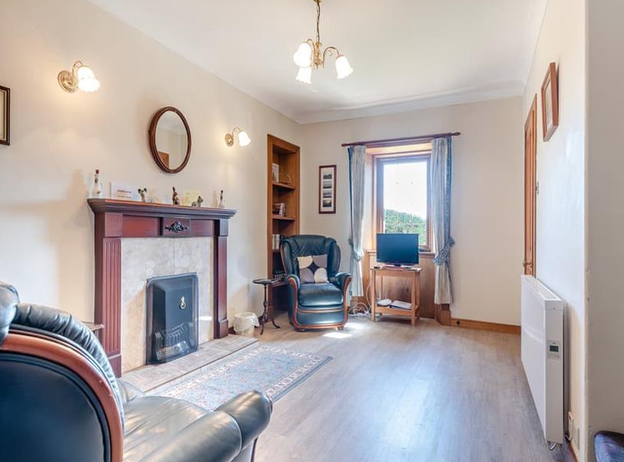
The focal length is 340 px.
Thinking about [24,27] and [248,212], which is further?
[248,212]

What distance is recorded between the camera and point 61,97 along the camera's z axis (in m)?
2.55

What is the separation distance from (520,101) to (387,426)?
3.95m

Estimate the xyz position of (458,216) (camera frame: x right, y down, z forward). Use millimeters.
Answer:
(1936, -182, 4247)

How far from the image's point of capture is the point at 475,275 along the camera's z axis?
4.12 metres

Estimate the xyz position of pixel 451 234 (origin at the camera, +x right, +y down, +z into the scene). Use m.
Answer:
(1.84, 0.05, 4.27)

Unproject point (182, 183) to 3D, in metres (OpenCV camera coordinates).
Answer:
(-1.27, -0.47, 3.49)

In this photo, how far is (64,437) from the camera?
73 cm

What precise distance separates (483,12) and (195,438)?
3.32 metres

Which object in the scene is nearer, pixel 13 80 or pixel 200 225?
pixel 13 80

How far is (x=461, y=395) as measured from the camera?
2.39 metres

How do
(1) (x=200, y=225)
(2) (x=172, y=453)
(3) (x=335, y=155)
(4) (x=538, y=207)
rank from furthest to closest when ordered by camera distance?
(3) (x=335, y=155) > (1) (x=200, y=225) > (4) (x=538, y=207) > (2) (x=172, y=453)

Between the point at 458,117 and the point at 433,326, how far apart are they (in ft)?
9.02

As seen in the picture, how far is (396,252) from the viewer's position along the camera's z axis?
4.51m

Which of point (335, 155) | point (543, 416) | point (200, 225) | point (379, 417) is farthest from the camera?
point (335, 155)

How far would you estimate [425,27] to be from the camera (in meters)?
2.84

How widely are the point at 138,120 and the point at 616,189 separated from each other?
3384 millimetres

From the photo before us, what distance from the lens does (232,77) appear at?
3963mm

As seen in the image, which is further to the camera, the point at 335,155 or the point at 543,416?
the point at 335,155

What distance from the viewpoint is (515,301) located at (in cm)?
388

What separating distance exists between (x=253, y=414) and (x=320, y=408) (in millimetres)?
1295

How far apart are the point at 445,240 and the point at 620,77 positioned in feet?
9.98

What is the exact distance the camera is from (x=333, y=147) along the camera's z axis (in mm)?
5162
